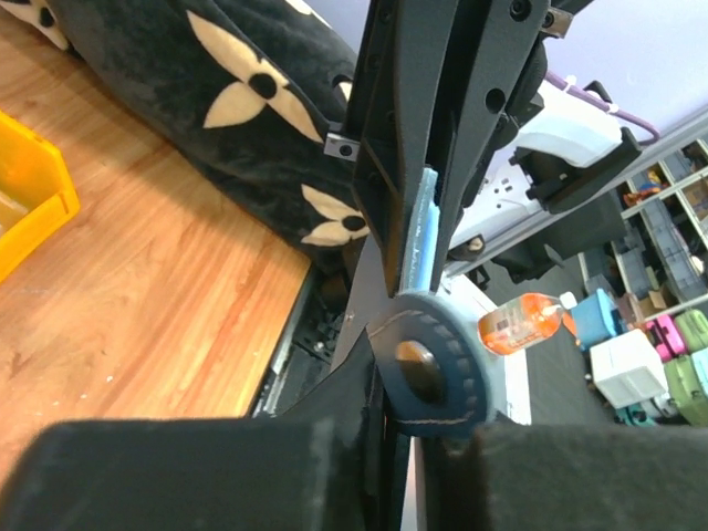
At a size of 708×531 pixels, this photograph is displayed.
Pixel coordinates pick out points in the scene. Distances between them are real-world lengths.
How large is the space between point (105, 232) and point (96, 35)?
0.20 metres

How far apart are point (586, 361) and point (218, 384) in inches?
156.76

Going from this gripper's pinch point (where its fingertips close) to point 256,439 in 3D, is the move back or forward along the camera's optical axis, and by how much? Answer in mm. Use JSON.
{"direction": "back", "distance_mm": 114}

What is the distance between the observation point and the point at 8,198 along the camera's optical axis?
47.9cm

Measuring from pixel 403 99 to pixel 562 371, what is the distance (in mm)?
3668

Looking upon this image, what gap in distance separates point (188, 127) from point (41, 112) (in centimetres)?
15.0

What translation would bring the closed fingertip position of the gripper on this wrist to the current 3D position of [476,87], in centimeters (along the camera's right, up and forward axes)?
(2.9, 8.4, 2.1)

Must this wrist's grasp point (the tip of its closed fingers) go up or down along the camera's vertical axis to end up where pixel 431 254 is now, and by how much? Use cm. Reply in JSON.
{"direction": "up", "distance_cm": 2.3}

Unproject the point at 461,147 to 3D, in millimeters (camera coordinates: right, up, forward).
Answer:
(39, 43, 170)

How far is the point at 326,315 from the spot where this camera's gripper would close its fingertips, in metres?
0.55

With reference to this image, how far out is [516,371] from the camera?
3.398 feet

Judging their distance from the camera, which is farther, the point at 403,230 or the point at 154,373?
the point at 154,373

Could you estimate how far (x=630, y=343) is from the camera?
11.556ft

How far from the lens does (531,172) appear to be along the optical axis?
52.6 cm

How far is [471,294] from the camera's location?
104.8cm

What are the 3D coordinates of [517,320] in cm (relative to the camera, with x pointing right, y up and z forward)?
(32.8, -11.0, 92.6)

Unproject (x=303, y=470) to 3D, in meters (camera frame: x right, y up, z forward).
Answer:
(-0.004, -0.017, 0.039)

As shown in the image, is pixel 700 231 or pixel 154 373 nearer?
pixel 154 373

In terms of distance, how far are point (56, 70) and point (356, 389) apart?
659 millimetres

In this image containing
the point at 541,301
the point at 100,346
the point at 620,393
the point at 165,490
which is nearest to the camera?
the point at 165,490

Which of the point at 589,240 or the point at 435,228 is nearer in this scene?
the point at 435,228

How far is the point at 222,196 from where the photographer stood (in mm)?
677

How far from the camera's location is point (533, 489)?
3.0cm

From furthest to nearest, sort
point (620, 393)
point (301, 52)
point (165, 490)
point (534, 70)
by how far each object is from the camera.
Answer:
1. point (620, 393)
2. point (301, 52)
3. point (534, 70)
4. point (165, 490)

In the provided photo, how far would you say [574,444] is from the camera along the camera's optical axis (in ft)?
0.10

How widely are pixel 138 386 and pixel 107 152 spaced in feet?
0.92

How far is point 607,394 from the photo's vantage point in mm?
3543
